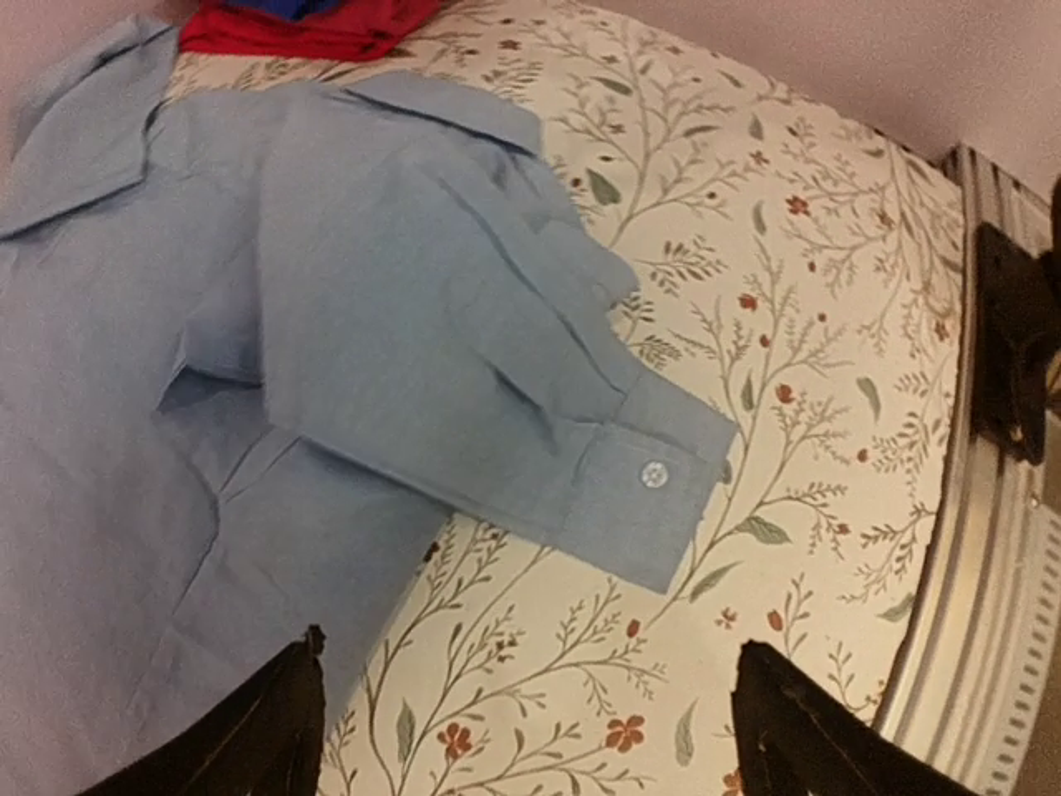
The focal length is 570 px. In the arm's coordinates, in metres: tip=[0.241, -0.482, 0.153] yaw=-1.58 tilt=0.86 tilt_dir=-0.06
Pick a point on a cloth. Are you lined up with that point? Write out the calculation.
Cloth: at (362, 29)
Spot straight below the gripper: (507, 646)
Offset right in the picture ≈ -0.117 m
Offset up in the picture ≈ 0.396 m
Picture right, in the arm's axes = (cos(yaw), sin(yaw)) = (cos(-1.58), sin(-1.58)) = (-0.009, -1.000)
Picture up, in the arm's axes = (-sin(yaw), cos(yaw)) = (1.000, -0.009)
Move = offset right * picture right + offset up * picture up = -0.117 * (-0.009, -1.000) + 0.396 * (1.000, -0.009) = (0.397, 0.113) m
New position = tip + move = (0.241, -0.482) + (0.397, 0.113) = (0.638, -0.369) m
Distance to move = sqrt(0.397^2 + 0.113^2) = 0.413 m
Lined up (within 0.02 m)? 0.413 >= 0.02, so no
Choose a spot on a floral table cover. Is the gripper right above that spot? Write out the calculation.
Floral table cover: at (789, 241)
Spot straight below the gripper: (507, 646)
Offset right in the picture ≈ 0.174 m
Offset up in the picture ≈ 0.226 m
Picture right, in the arm's axes = (cos(yaw), sin(yaw)) = (cos(-1.58), sin(-1.58)) = (-0.009, -1.000)
Picture up, in the arm's axes = (-sin(yaw), cos(yaw)) = (1.000, -0.009)
Move = offset right * picture right + offset up * picture up = 0.174 * (-0.009, -1.000) + 0.226 * (1.000, -0.009) = (0.224, -0.176) m
New position = tip + move = (0.241, -0.482) + (0.224, -0.176) = (0.465, -0.658) m
Distance to move = sqrt(0.224^2 + (-0.176)^2) = 0.285 m
Lined up (within 0.02 m)? 0.285 >= 0.02, so no
